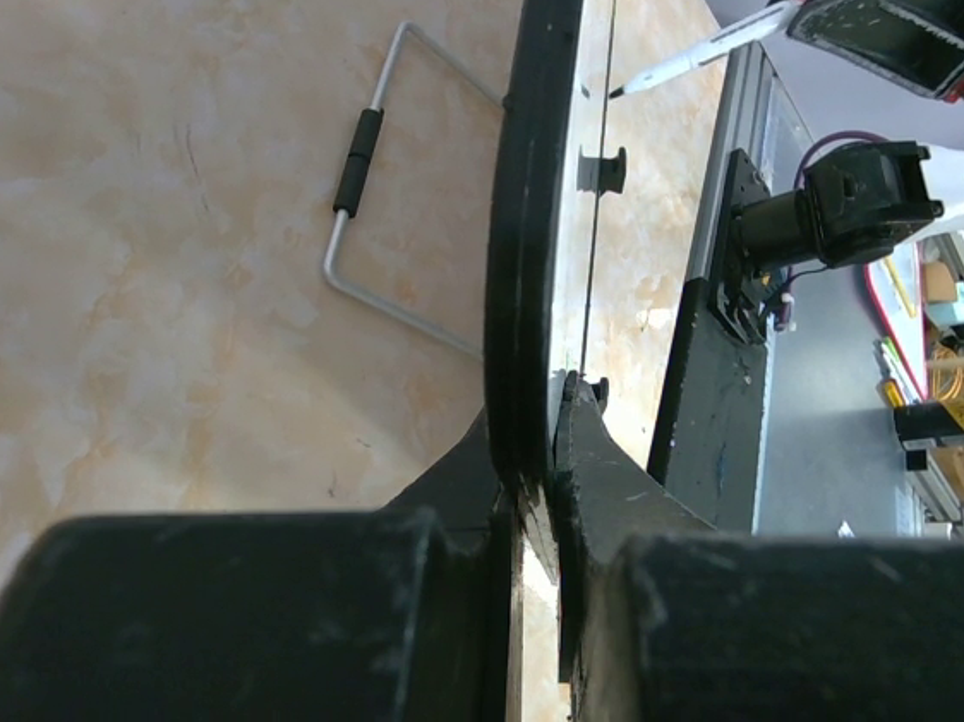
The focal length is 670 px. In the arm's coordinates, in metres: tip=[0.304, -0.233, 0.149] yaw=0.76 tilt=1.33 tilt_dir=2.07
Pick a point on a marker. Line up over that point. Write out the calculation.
Marker: pixel (771, 19)
Where the gripper would land: (263, 455)
Offset right in the image ~ 0.109 m
Offset up in the image ~ 0.165 m
Image right, in the arm's axes = (cos(yaw), sin(yaw)) = (cos(0.76), sin(0.76)) = (0.725, 0.689)
Image up, in the arm's axes = (-sin(yaw), cos(yaw)) = (-0.689, 0.725)
Move = offset right * image right + offset up * image up = 0.109 * (0.725, 0.689) + 0.165 * (-0.689, 0.725) = (-0.035, 0.195) m
Target = tip + move = (0.304, -0.233) + (-0.035, 0.195) = (0.269, -0.038) m
Length of the move = sqrt((-0.035)**2 + 0.195**2) = 0.198 m
Lined up already (within 0.02 m)? 0.198 >= 0.02, so no
